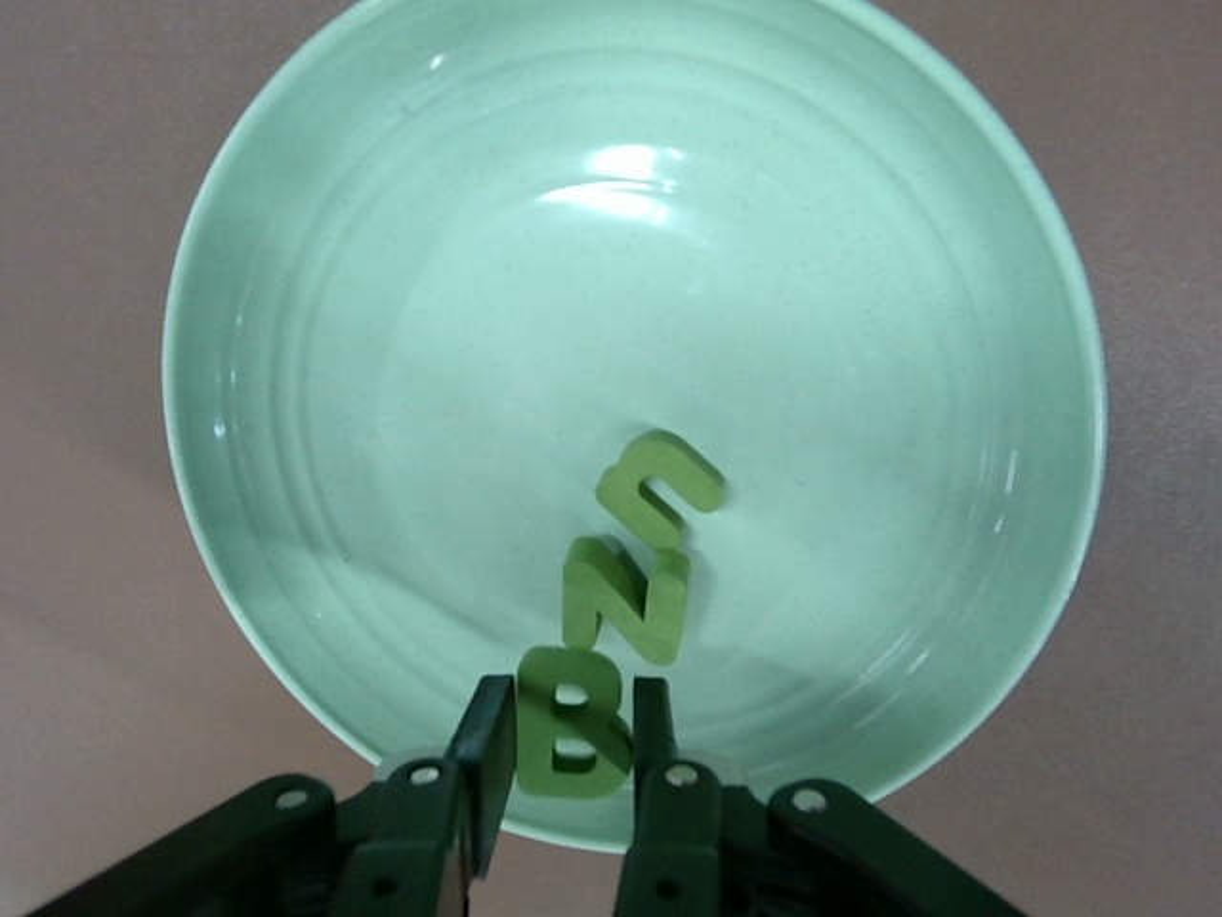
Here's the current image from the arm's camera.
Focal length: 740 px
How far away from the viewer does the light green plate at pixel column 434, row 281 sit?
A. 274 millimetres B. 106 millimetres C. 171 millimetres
C
